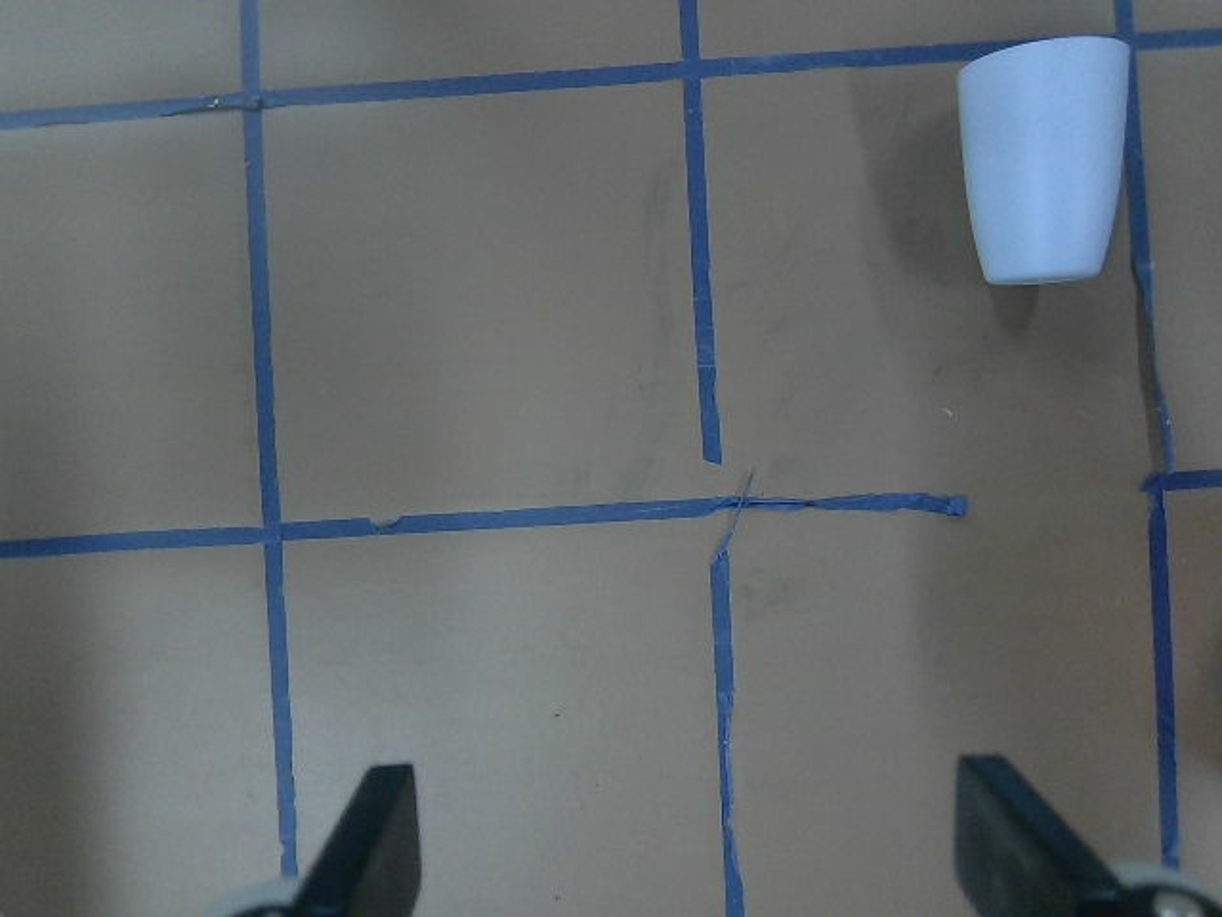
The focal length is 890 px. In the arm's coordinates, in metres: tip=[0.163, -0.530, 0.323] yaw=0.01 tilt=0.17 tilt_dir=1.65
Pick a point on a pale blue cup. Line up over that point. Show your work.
Pale blue cup: pixel (1041, 104)
Where the gripper would land: (651, 603)
Error right in the image ≈ 0.185 m
Error up in the image ≈ 0.234 m
Image right, in the arm's axes = (cos(yaw), sin(yaw)) = (cos(0.01), sin(0.01)) = (1.000, 0.010)
Image up, in the arm's axes = (-sin(yaw), cos(yaw)) = (-0.010, 1.000)
Move = error right × image right + error up × image up = 0.185 × (1.000, 0.010) + 0.234 × (-0.010, 1.000) = (0.183, 0.236) m
Target = tip + move = (0.163, -0.530) + (0.183, 0.236) = (0.346, -0.294) m
Length of the move = √(0.183² + 0.236²) = 0.299 m
Lined up to begin with (within 0.02 m)? 0.299 ≥ 0.02, so no
